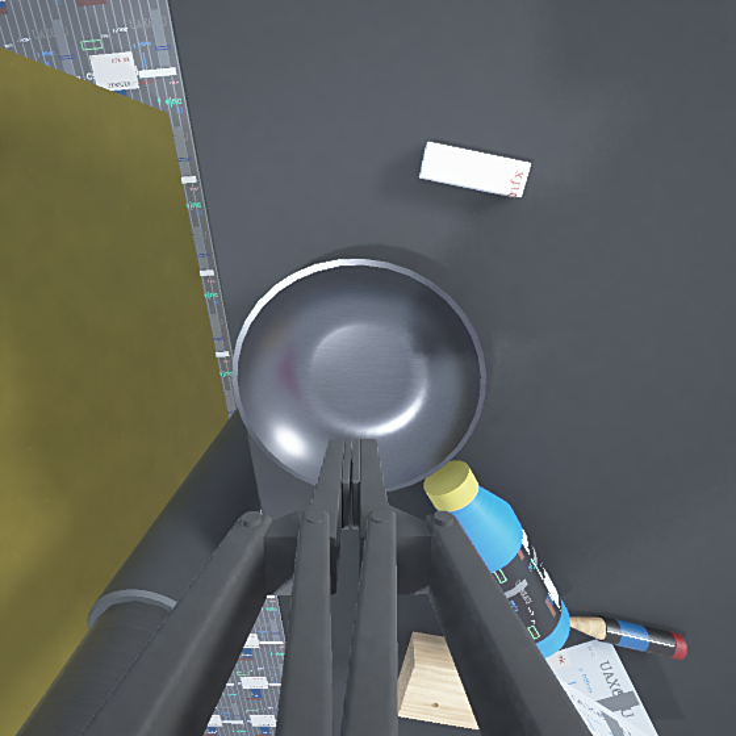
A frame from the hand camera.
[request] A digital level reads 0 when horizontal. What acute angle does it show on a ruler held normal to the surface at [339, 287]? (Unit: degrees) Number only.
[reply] 51
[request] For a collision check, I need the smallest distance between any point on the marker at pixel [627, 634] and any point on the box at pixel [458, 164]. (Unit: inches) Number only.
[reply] 11.6
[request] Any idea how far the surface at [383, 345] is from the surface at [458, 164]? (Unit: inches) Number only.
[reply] 4.1
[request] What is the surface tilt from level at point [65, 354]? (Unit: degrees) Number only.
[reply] 90
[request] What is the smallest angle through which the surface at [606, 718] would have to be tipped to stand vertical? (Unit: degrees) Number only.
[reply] 41
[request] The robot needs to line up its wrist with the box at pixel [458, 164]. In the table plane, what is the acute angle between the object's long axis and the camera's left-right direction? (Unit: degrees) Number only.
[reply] 11
